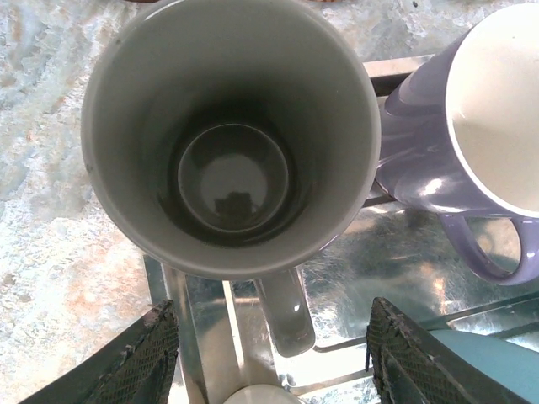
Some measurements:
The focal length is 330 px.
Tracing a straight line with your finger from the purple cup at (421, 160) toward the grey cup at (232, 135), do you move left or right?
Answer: left
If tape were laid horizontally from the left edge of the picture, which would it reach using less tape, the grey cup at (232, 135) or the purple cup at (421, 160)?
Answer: the grey cup
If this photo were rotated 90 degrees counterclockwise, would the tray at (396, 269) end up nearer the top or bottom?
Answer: top
